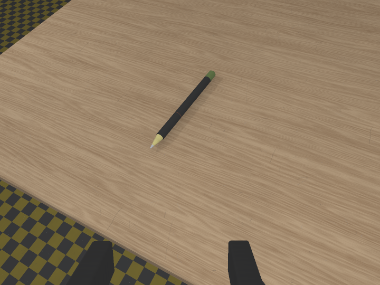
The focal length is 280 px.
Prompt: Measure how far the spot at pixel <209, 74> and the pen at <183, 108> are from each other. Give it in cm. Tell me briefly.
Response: Roughly 6.7 centimetres.

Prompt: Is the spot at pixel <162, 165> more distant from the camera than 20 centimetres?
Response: yes

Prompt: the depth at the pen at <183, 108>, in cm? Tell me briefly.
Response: Close to 34.9 centimetres.

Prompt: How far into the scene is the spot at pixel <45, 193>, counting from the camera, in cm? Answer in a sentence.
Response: It's roughly 30.4 centimetres from the lens.

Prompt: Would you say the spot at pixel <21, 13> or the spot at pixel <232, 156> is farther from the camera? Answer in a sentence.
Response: The spot at pixel <21, 13> is further.

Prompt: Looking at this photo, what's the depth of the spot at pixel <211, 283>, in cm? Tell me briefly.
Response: 24.5 centimetres, roughly.

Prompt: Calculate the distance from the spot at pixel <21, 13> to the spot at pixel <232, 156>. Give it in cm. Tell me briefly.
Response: Estimated: 187.6 centimetres.

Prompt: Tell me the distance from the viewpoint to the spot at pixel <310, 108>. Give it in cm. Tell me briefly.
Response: Looks like 34.8 centimetres.

